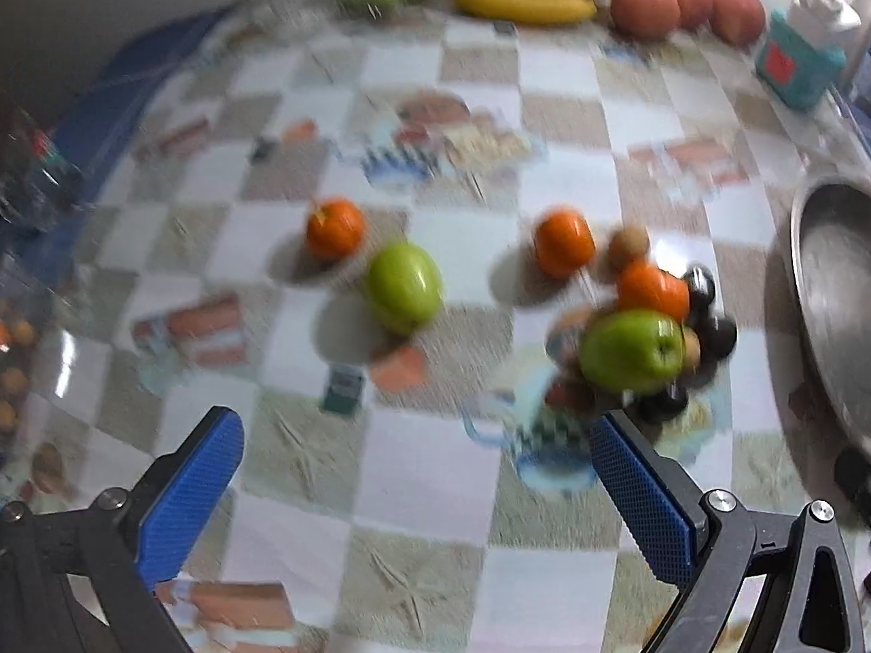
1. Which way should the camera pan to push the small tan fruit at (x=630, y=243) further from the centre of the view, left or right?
Left.
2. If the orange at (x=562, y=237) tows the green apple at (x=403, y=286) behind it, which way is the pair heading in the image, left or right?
Right.
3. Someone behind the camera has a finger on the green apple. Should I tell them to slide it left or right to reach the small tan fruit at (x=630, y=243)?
Right.
